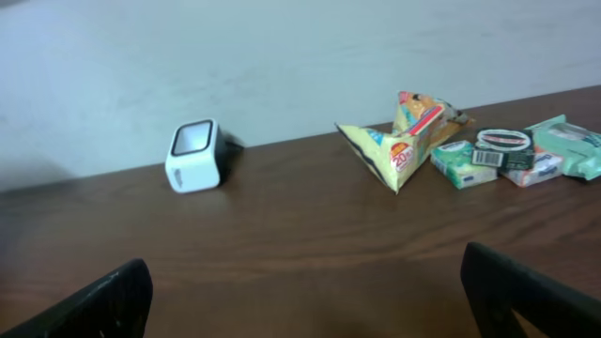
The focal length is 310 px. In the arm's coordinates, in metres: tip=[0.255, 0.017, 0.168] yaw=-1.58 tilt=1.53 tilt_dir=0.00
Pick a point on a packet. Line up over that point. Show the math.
Packet: pixel (392, 153)
Spot straight below the gripper: below the image
Offset right in the image ≈ 0.102 m
Offset up in the image ≈ 0.300 m
Image right, in the arm's axes = (cos(yaw), sin(yaw)) = (cos(-1.58), sin(-1.58)) = (-0.009, -1.000)
Image up, in the arm's axes = (-sin(yaw), cos(yaw)) = (1.000, -0.009)
Move = offset right * image right + offset up * image up = 0.102 * (-0.009, -1.000) + 0.300 * (1.000, -0.009) = (0.299, -0.105) m
Target = tip + move = (0.255, 0.017) + (0.299, -0.105) = (0.554, -0.088) m
Distance to move = sqrt(0.299^2 + (-0.105)^2) = 0.317 m
Lined up before the move (within 0.02 m)? 0.317 >= 0.02, so no
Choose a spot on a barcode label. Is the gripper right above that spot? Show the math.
Barcode label: pixel (485, 158)
Spot straight below the gripper: below the image
Offset right in the image ≈ 0.206 m
Offset up in the image ≈ 0.268 m
Image right, in the arm's axes = (cos(yaw), sin(yaw)) = (cos(-1.58), sin(-1.58)) = (-0.009, -1.000)
Image up, in the arm's axes = (-sin(yaw), cos(yaw)) = (1.000, -0.009)
Move = offset right * image right + offset up * image up = 0.206 * (-0.009, -1.000) + 0.268 * (1.000, -0.009) = (0.266, -0.208) m
Target = tip + move = (0.255, 0.017) + (0.266, -0.208) = (0.521, -0.191) m
Distance to move = sqrt(0.266^2 + (-0.208)^2) = 0.338 m
Lined up (within 0.02 m)? 0.338 >= 0.02, so no
